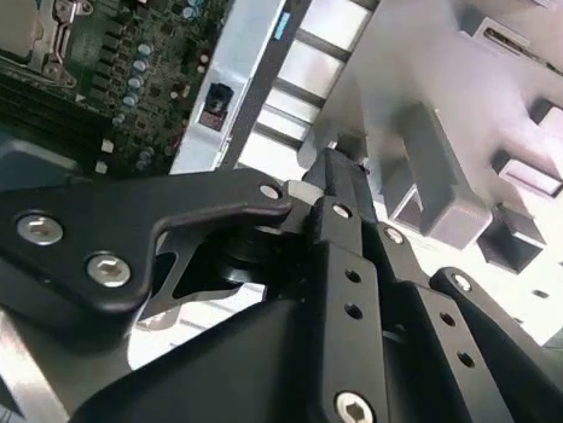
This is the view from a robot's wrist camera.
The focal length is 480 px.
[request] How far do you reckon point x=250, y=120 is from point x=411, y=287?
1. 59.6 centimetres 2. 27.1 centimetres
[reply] 2.
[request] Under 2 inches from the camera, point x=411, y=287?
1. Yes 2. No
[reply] 2.
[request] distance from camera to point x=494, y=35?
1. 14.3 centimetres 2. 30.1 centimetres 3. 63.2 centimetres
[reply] 2.
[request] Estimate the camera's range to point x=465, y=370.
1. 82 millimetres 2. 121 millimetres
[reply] 1.
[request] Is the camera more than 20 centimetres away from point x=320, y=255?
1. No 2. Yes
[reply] 1.
